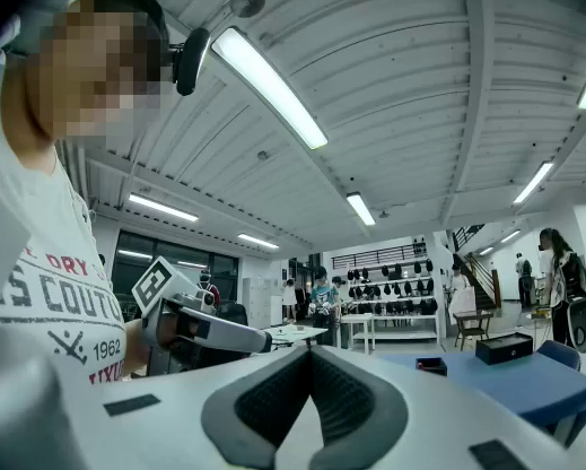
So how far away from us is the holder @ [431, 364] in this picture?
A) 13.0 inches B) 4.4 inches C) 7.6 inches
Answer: A
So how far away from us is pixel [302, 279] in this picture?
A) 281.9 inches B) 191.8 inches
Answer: B
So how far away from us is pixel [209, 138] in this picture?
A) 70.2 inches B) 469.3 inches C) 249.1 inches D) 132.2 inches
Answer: A
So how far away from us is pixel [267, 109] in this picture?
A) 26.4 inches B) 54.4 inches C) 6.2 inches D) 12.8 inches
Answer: B
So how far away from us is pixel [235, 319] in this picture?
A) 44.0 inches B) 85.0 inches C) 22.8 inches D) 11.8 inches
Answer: B
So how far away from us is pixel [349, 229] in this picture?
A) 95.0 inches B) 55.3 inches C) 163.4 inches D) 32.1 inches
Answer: C
